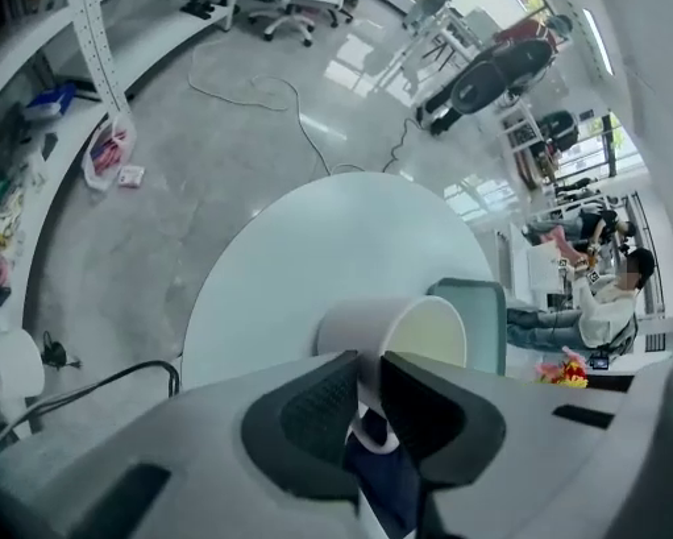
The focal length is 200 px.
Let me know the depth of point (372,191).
Seen from the camera, point (372,191) lies at a depth of 8.5 inches.
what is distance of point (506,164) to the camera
The camera depth at point (506,164) is 84.2 inches.
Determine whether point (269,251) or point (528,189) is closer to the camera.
Of point (269,251) and point (528,189), nearest the camera position is point (269,251).
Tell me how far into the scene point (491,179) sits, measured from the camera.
Point (491,179) lies at roughly 71.0 inches from the camera.
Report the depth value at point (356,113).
Point (356,113) has a depth from the camera of 42.6 inches.
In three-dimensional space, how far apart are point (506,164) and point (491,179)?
The distance separating point (506,164) and point (491,179) is roughly 38.0 inches.
